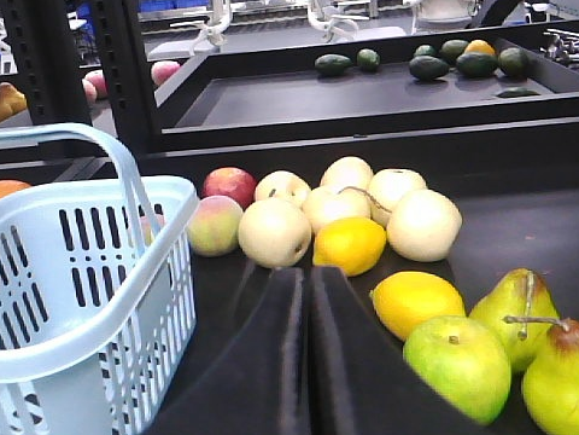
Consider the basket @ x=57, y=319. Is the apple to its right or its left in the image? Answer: right
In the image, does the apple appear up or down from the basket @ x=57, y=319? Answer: up
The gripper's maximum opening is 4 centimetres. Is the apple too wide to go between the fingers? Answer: yes
